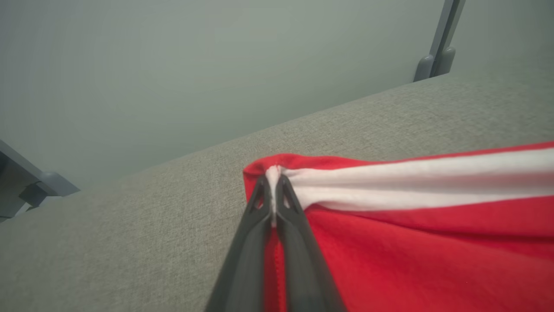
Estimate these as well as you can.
Question: Depth comparison between point (154, 281) and point (409, 191): which is farther?
a. point (154, 281)
b. point (409, 191)
Answer: b

Question: Which is farther from the spot the photo was taken from, point (100, 188) or point (146, 206)?
a. point (146, 206)
b. point (100, 188)
Answer: b

Question: Need to know how much deeper point (309, 102) is than point (372, 203).
a. 0.75 m
b. 1.54 m
c. 0.37 m
Answer: c

Question: what is distance of point (343, 192) to the camera
a. 0.08 m
b. 0.14 m
c. 0.02 m
d. 0.04 m
Answer: b

Question: Point (154, 281) to point (343, 192), how far?
a. 0.13 m
b. 0.06 m
Answer: a

